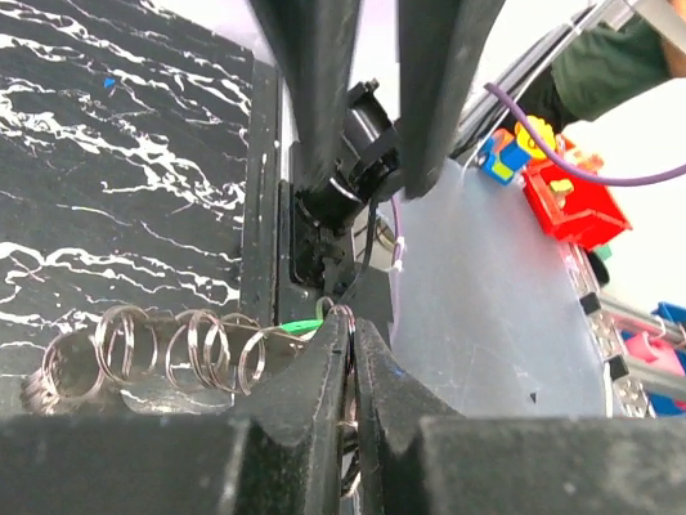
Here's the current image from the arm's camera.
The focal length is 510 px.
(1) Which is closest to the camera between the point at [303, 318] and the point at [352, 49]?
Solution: point at [352, 49]
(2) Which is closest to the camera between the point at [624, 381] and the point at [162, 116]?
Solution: point at [162, 116]
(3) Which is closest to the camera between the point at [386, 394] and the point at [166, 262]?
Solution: point at [386, 394]
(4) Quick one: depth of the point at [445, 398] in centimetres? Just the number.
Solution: 8.5
